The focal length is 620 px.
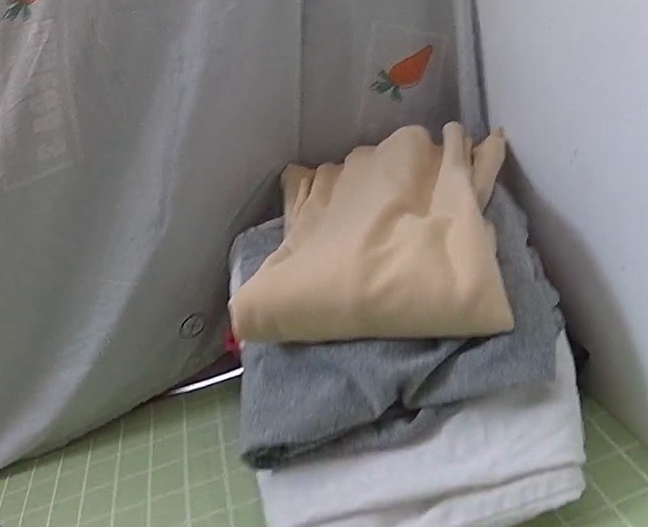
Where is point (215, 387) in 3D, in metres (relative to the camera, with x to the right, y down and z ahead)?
(-0.133, 0.145, 0.737)

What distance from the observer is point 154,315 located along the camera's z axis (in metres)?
0.673

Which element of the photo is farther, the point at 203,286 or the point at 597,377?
the point at 203,286

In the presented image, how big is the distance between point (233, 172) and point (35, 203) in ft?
0.700

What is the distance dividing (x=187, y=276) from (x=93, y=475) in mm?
242

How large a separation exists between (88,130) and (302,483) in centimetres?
40.3

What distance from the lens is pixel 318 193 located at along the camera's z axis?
22.93 inches

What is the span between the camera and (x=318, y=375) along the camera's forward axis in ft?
1.499

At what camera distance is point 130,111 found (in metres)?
0.593

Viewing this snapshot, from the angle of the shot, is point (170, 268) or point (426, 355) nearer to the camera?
point (426, 355)

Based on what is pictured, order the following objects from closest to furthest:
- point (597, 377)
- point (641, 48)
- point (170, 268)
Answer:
point (641, 48) → point (597, 377) → point (170, 268)

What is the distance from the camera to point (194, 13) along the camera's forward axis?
1.857ft

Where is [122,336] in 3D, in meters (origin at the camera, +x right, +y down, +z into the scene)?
(-0.225, 0.072, 0.664)

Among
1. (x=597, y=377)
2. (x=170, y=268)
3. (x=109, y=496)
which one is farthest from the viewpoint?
(x=170, y=268)

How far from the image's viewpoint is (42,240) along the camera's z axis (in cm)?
62.3

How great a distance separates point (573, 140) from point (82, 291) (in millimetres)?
511

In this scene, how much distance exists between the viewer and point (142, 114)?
594 mm

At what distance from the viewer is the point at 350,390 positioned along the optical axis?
0.450 metres

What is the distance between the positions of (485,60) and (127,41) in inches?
13.85

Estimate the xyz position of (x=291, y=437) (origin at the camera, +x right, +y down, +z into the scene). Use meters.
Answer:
(-0.026, 0.127, 0.449)

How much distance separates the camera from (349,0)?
58.3 centimetres

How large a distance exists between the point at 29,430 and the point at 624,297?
0.674 metres

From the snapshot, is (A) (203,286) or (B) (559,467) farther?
(A) (203,286)
